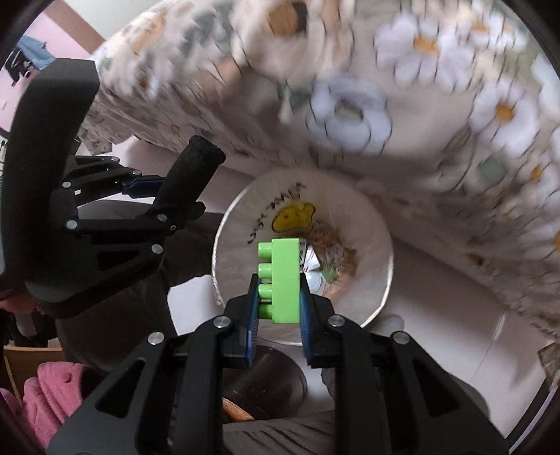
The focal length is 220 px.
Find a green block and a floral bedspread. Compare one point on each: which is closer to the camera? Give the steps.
Green block: at (282, 293), depth ~ 10.3 cm
Floral bedspread: at (432, 102), depth ~ 6.8 cm
Compare the depths: 6.8 < 10.3
Closer to the camera: floral bedspread
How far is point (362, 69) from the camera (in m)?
0.081
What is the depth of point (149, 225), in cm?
11.5
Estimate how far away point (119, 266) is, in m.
0.084
